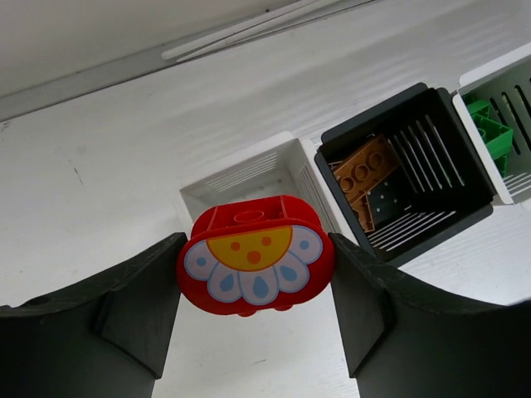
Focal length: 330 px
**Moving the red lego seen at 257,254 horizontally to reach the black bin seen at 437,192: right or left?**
Right.

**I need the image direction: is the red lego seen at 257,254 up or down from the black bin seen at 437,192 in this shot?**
Down.

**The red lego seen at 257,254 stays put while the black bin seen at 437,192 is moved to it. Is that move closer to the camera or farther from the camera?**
Closer.

